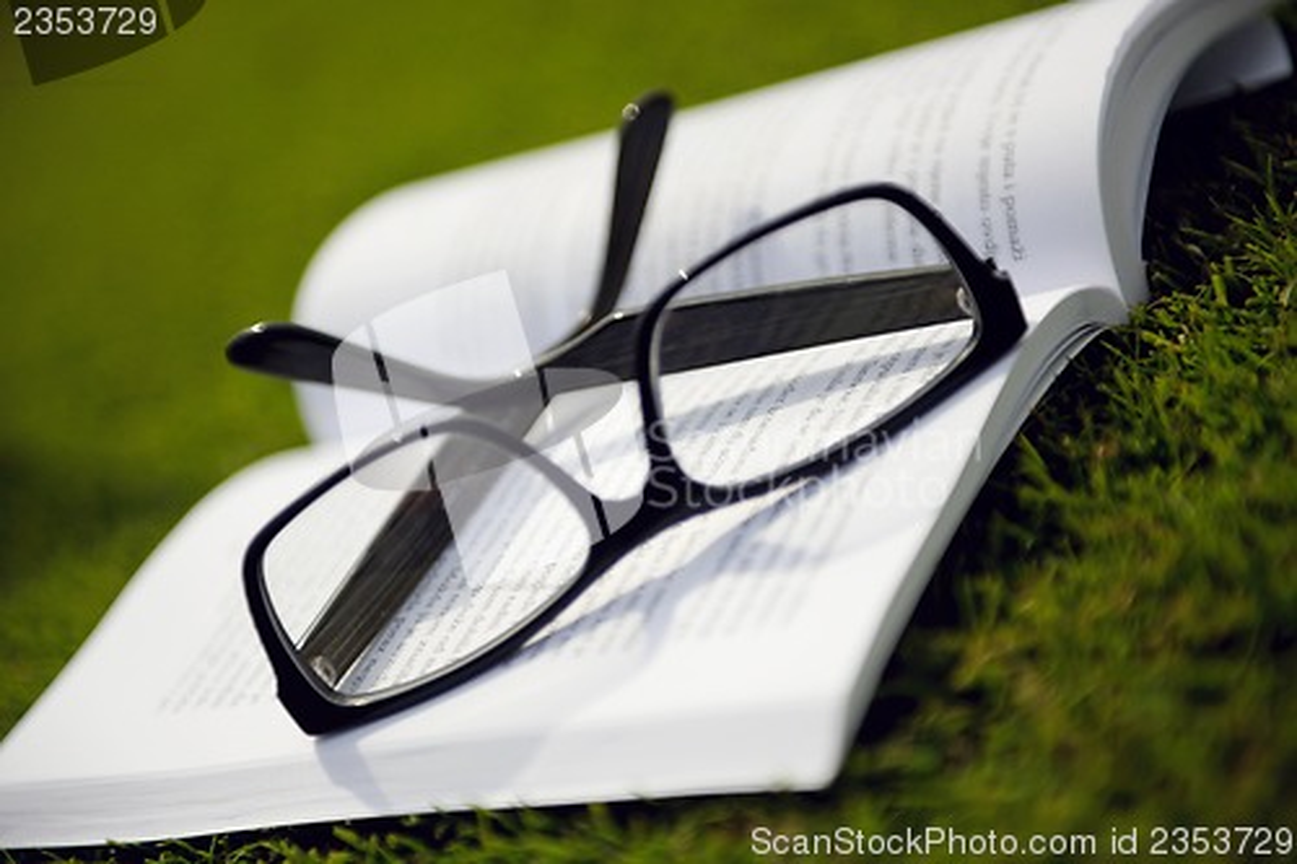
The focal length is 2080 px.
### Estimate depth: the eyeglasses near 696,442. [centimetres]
34.1

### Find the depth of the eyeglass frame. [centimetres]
32.7

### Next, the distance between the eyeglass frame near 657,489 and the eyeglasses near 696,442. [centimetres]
1.7

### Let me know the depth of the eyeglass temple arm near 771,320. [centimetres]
35.8

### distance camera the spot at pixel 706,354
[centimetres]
36.2

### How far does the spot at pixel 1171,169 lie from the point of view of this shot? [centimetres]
39.2

